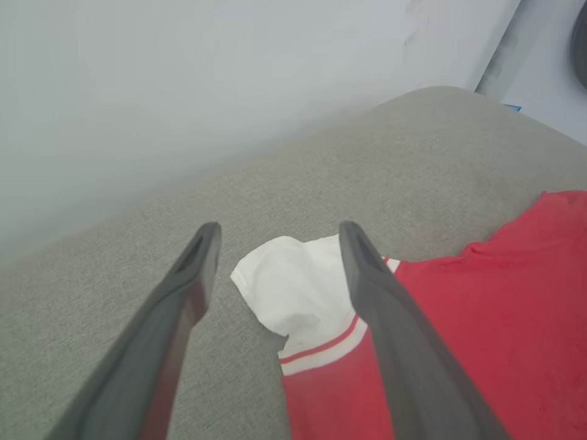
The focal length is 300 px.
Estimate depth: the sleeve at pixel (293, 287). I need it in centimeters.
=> Around 24.8 centimeters.
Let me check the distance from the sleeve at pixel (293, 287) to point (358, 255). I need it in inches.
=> Around 6.6 inches.
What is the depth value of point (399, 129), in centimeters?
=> Around 45.5 centimeters.
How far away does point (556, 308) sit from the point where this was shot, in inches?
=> Around 10.3 inches.
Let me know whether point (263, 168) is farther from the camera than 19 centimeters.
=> Yep.
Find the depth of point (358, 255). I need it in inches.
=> Around 3.5 inches.
